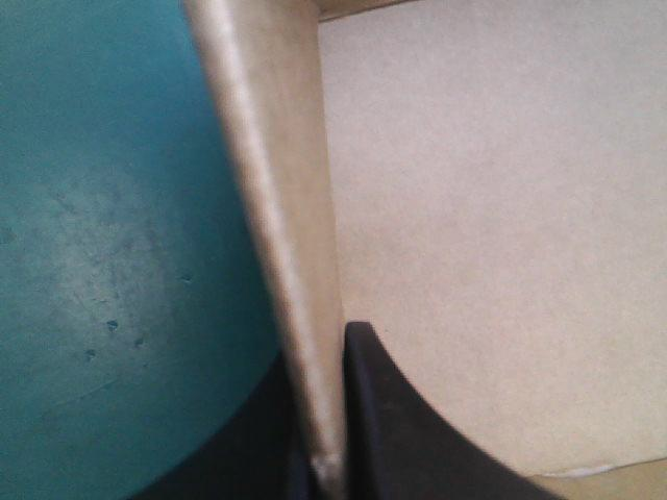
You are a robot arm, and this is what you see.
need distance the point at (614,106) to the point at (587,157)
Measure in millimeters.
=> Roughly 17 mm
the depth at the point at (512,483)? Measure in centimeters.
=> Roughly 6.0 cm
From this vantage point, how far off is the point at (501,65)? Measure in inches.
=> Roughly 6.1 in
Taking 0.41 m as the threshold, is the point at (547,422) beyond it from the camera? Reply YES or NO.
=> NO
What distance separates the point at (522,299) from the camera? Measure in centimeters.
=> Roughly 16.9 cm
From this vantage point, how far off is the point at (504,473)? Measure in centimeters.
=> Roughly 6.3 cm
